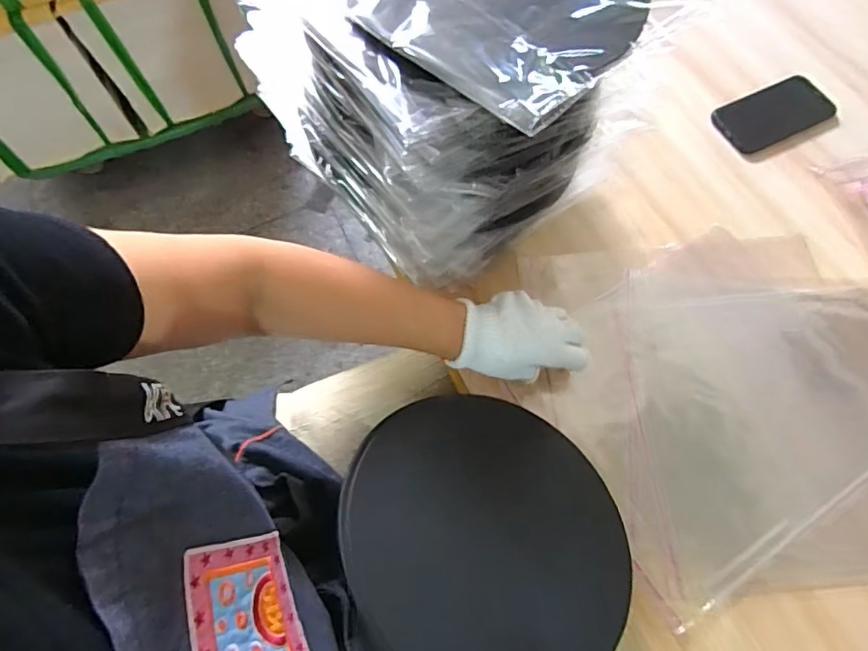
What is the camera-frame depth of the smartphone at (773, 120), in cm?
69.6
